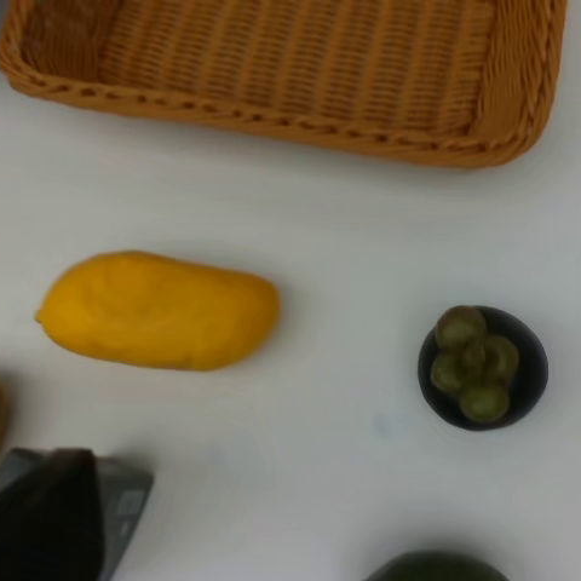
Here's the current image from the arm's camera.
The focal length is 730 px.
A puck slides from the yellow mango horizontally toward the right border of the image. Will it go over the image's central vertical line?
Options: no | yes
yes
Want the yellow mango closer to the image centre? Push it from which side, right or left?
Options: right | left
left
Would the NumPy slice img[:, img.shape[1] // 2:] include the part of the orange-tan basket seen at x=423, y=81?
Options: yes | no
yes
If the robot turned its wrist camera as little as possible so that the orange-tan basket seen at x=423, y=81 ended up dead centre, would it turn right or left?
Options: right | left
right
